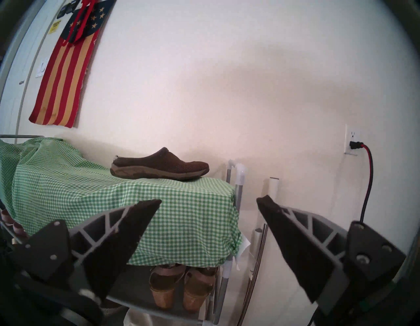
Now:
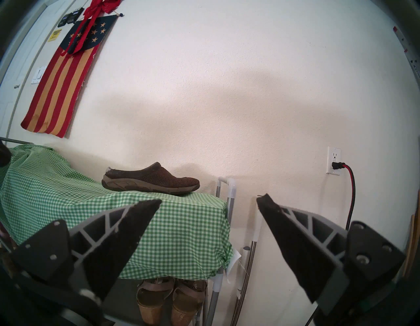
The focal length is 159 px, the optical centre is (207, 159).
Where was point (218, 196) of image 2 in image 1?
[228, 180]
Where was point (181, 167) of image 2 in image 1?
[191, 149]
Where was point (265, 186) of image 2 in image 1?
[278, 168]
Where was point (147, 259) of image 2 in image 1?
[155, 248]
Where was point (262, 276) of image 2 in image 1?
[274, 257]
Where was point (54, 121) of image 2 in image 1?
[62, 111]
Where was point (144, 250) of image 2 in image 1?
[152, 239]
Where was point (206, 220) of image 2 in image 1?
[213, 208]
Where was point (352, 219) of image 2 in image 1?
[369, 202]
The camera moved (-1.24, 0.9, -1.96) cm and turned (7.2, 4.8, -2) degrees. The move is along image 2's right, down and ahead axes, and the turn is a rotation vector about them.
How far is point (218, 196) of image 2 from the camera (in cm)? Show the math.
Match in image 1: (228, 180)
Lens distortion: small
Without the rotation = (228, 180) rotated by (-7.2, -4.8, 2) degrees = (214, 201)
Shift in y = 201 - 196 = 5 px, too small to triangulate
Depth by eye: about 54.9 cm
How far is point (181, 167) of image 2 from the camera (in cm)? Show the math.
Match in image 1: (191, 149)
Lens distortion: small
Without the rotation = (191, 149) rotated by (-7.2, -4.8, 2) degrees = (177, 168)
Shift in x = 177 - 181 = -4 px, too small to triangulate
Depth by eye: about 59.7 cm
